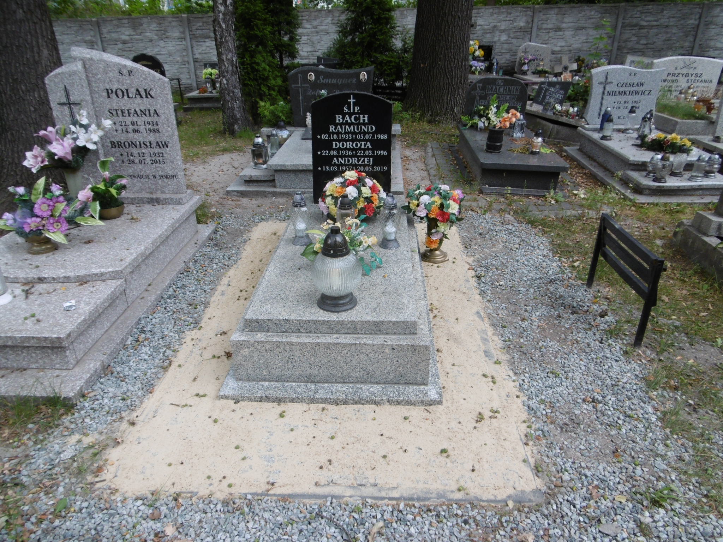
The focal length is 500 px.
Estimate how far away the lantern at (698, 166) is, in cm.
465.5
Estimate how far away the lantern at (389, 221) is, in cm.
293.8
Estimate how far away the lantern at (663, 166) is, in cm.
463.2
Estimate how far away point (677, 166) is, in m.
4.81
